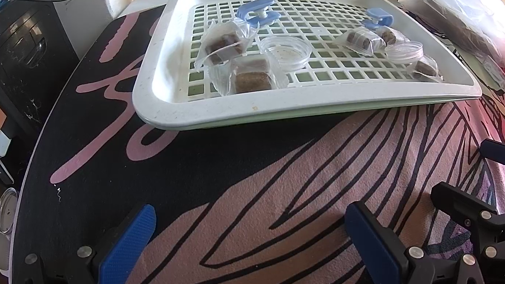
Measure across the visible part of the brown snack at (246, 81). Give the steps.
Actual size ~ 2.2 cm
Opposite edges: (234, 83), (270, 79)
Size in pixels = sqrt((270 - 234)**2 + (83 - 79)**2) = 36 px
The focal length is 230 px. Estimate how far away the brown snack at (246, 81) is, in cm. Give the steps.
Distance from the camera = focal length * actual size / size in pixels = 230 * 2.2 / 36 = 14.1 cm
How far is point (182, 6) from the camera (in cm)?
22.6
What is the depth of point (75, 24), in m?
0.294
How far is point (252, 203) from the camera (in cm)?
11.7
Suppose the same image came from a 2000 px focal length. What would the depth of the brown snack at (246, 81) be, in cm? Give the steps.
Distance from the camera = focal length * actual size / size in pixels = 2000 * 2.2 / 36 = 122.2 cm
